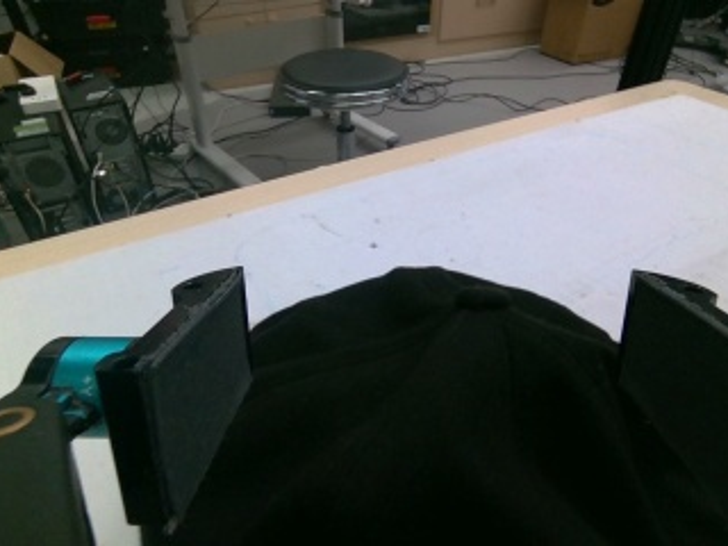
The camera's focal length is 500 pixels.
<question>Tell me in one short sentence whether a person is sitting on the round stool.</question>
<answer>No, nobody is sitting on the stool.</answer>
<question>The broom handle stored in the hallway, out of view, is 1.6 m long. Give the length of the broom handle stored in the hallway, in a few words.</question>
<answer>1.6 m</answer>
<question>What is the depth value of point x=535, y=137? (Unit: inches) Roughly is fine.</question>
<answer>Roughly 20 inches.</answer>
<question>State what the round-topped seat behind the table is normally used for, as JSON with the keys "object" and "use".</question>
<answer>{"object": "stool", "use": "sitting on"}</answer>
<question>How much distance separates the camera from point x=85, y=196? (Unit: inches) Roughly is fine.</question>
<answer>Roughly 53 inches.</answer>
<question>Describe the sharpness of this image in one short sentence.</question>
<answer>The image is somewhat soft and grainy, with little fine detail.</answer>
